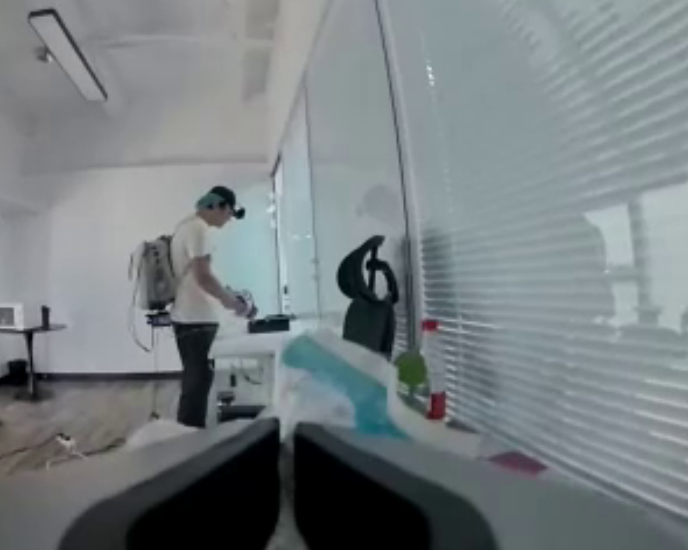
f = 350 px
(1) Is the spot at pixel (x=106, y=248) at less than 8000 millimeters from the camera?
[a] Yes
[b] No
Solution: [a] Yes
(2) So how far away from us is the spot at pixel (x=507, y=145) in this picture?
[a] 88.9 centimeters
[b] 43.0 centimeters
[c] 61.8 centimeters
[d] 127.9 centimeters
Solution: [c] 61.8 centimeters
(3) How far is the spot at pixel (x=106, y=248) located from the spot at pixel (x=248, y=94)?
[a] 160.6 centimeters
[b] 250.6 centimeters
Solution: [b] 250.6 centimeters
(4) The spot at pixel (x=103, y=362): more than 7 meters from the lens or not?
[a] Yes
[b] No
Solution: [b] No
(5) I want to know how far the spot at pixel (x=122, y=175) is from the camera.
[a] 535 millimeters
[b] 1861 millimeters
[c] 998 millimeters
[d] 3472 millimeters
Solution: [d] 3472 millimeters
